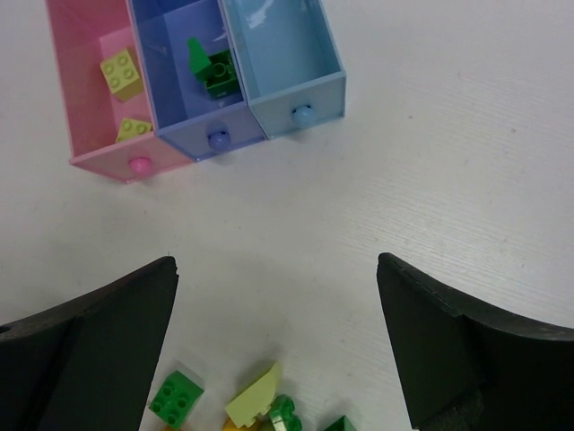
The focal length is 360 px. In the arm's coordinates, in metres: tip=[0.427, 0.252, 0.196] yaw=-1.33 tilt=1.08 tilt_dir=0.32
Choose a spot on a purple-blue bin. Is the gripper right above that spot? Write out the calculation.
Purple-blue bin: at (204, 126)
Going straight down, the gripper lands at: (310, 277)
Gap right in the picture ≈ -0.073 m
Gap up in the picture ≈ 0.113 m
Picture right, in the arm's axes = (cos(yaw), sin(yaw)) = (cos(-1.33), sin(-1.33)) = (0.238, -0.971)
Picture up, in the arm's axes = (-sin(yaw), cos(yaw)) = (0.971, 0.238)
Move = gap right × picture right + gap up × picture up = -0.073 × (0.238, -0.971) + 0.113 × (0.971, 0.238) = (0.092, 0.098) m
Target = tip + move = (0.427, 0.252) + (0.092, 0.098) = (0.519, 0.350) m
Length of the move = √(0.092² + 0.098²) = 0.134 m
Lined up (within 0.02 m)? 0.134 ≥ 0.02, so no
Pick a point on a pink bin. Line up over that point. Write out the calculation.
Pink bin: at (91, 30)
Going straight down, the gripper lands at: (310, 277)
Gap right in the picture ≈ -0.214 m
Gap up in the picture ≈ 0.245 m
Picture right, in the arm's axes = (cos(yaw), sin(yaw)) = (cos(-1.33), sin(-1.33)) = (0.238, -0.971)
Picture up, in the arm's axes = (-sin(yaw), cos(yaw)) = (0.971, 0.238)
Move = gap right × picture right + gap up × picture up = -0.214 × (0.238, -0.971) + 0.245 × (0.971, 0.238) = (0.187, 0.266) m
Target = tip + move = (0.427, 0.252) + (0.187, 0.266) = (0.614, 0.518) m
Length of the move = √(0.187² + 0.266²) = 0.325 m
Lined up before the move (within 0.02 m)? 0.325 ≥ 0.02, so no
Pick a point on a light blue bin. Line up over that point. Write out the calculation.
Light blue bin: at (293, 76)
Going straight down, the gripper lands at: (310, 277)
Gap right in the picture ≈ -0.010 m
Gap up in the picture ≈ 0.184 m
Picture right, in the arm's axes = (cos(yaw), sin(yaw)) = (cos(-1.33), sin(-1.33)) = (0.238, -0.971)
Picture up, in the arm's axes = (-sin(yaw), cos(yaw)) = (0.971, 0.238)
Move = gap right × picture right + gap up × picture up = -0.010 × (0.238, -0.971) + 0.184 × (0.971, 0.238) = (0.176, 0.054) m
Target = tip + move = (0.427, 0.252) + (0.176, 0.054) = (0.603, 0.306) m
Length of the move = √(0.176² + 0.054²) = 0.184 m
Lined up before the move (within 0.02 m)? 0.184 ≥ 0.02, so no
